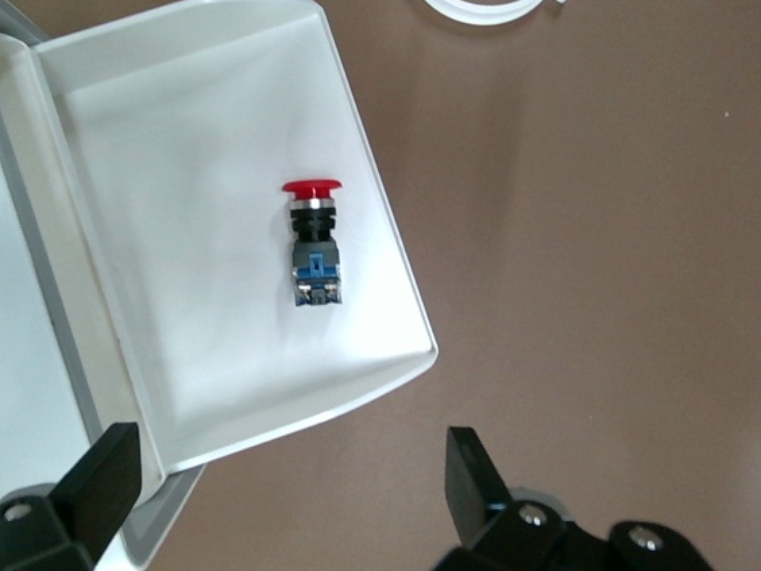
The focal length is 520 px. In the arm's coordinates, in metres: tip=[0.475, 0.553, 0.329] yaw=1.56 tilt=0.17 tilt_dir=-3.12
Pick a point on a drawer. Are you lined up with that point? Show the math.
Drawer: at (193, 126)
Spot straight below the gripper: (316, 354)
Gap right in the picture: about -0.082 m
Gap up in the picture: about 0.156 m
Picture right, in the arm's axes = (cos(yaw), sin(yaw)) = (cos(1.56), sin(1.56)) = (0.011, 1.000)
Picture up, in the arm's axes = (-sin(yaw), cos(yaw)) = (-1.000, 0.011)
Move = gap right * picture right + gap up * picture up = -0.082 * (0.011, 1.000) + 0.156 * (-1.000, 0.011) = (-0.157, -0.080) m
Target = tip + move = (0.475, 0.553) + (-0.157, -0.080) = (0.318, 0.473) m
Length of the move = sqrt((-0.157)^2 + (-0.080)^2) = 0.176 m
Lined up (within 0.02 m)? 0.176 >= 0.02, so no
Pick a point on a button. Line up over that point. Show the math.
Button: at (312, 240)
Spot straight below the gripper: (316, 354)
Gap right in the picture: about 0.000 m
Gap up in the picture: about 0.074 m
Picture right, in the arm's axes = (cos(yaw), sin(yaw)) = (cos(1.56), sin(1.56)) = (0.011, 1.000)
Picture up, in the arm's axes = (-sin(yaw), cos(yaw)) = (-1.000, 0.011)
Move = gap right * picture right + gap up * picture up = 0.000 * (0.011, 1.000) + 0.074 * (-1.000, 0.011) = (-0.074, 0.001) m
Target = tip + move = (0.475, 0.553) + (-0.074, 0.001) = (0.401, 0.554) m
Length of the move = sqrt((-0.074)^2 + 0.001^2) = 0.074 m
Lined up before the move (within 0.02 m)? 0.074 >= 0.02, so no
